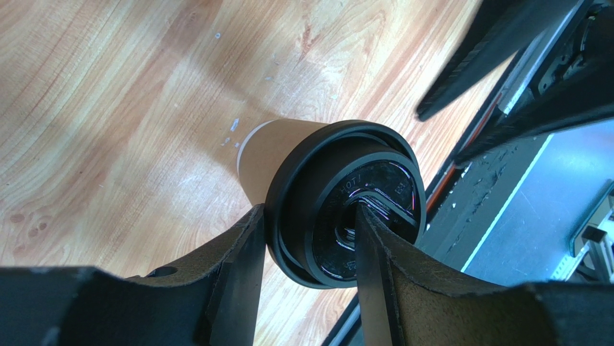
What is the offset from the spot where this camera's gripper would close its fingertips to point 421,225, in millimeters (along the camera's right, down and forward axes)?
(57, 6, 9)

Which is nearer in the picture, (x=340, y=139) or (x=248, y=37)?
(x=340, y=139)

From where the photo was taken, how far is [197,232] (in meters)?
0.217

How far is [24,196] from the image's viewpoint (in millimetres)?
161

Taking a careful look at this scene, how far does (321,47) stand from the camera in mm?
218

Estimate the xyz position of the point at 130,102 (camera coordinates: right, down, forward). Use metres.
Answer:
(-0.100, -0.041, 0.171)

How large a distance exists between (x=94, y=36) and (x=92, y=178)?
7.5cm

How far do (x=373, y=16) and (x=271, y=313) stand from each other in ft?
0.850

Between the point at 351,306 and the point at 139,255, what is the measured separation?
0.223 m

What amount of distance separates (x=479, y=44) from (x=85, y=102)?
0.185 metres

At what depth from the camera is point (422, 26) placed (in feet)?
0.847

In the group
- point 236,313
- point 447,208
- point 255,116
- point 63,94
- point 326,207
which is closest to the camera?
point 236,313

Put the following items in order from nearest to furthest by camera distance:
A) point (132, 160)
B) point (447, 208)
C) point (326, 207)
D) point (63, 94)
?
point (326, 207)
point (63, 94)
point (132, 160)
point (447, 208)

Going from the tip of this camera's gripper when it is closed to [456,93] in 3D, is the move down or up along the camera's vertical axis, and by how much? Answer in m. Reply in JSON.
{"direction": "up", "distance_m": 0.056}

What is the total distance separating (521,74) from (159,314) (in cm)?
43.5

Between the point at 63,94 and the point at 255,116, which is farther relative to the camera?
the point at 255,116

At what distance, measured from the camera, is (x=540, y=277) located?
1.931 feet

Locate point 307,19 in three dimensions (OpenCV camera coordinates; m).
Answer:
(-0.002, -0.104, 0.207)

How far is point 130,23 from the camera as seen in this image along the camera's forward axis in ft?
0.524

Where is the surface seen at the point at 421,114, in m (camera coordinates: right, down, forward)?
(0.051, -0.028, 0.144)

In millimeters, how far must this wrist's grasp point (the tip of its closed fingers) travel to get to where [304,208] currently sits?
22

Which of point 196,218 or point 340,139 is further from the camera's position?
point 196,218

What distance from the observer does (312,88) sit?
0.739 feet

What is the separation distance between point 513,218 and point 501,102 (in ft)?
0.617

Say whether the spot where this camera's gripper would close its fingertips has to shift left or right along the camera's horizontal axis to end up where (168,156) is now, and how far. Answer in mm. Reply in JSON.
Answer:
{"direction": "left", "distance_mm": 87}

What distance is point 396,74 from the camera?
0.856 ft

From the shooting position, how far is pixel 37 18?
14.2 cm
